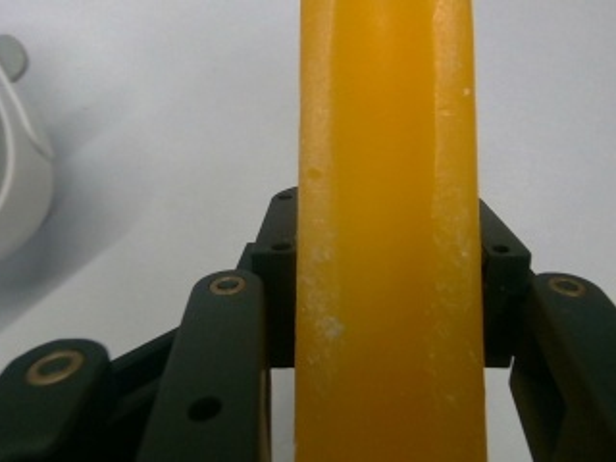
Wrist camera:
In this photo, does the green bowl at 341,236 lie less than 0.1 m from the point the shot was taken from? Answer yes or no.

This image doesn't seem to have a green bowl in it.

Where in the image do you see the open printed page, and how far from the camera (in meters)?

This photo doesn't show any open printed page.

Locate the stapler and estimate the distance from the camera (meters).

I don't see a stapler.

